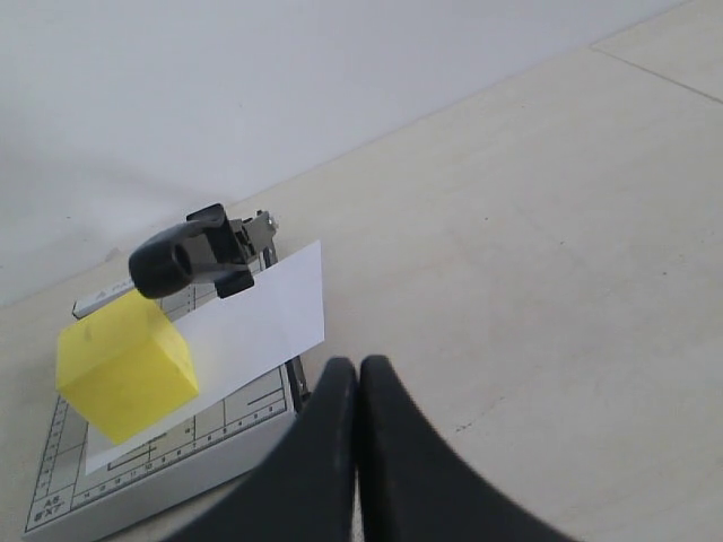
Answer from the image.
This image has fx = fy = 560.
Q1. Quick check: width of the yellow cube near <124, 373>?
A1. 7.8 cm

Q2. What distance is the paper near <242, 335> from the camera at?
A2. 39.3 cm

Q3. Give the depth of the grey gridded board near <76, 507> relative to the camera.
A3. 32.6 cm

